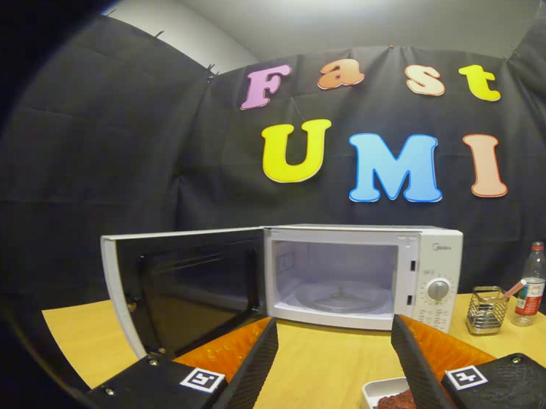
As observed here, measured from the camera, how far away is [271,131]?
3.408 ft

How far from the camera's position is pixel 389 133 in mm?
810

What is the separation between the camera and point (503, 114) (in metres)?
0.600

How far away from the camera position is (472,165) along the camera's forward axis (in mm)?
646

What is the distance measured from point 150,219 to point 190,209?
0.213 meters

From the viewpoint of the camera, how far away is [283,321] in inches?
18.04

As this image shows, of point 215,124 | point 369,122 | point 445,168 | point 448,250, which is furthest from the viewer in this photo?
point 215,124

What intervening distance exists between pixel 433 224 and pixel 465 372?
2.595 ft

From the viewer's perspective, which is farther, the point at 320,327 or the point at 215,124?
the point at 215,124

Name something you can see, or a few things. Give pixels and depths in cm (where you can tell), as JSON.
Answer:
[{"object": "upright bottle", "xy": [531, 284], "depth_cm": 22.5}, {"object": "table", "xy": [321, 371], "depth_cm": 26.4}, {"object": "round knob", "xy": [438, 289], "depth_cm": 29.4}, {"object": "glass turntable", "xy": [339, 298]}, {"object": "wire holder", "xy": [487, 312]}]

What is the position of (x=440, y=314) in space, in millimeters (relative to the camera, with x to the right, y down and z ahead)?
(274, 216, 291)

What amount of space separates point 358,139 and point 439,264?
68.7cm

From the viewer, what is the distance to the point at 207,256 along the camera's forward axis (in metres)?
0.347

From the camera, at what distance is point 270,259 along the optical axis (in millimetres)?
467

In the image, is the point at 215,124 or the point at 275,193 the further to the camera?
the point at 215,124

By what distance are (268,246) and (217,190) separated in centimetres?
68.7

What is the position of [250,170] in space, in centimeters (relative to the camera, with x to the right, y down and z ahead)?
(-10.5, -17.1, 103.7)

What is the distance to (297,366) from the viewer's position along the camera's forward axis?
0.283m
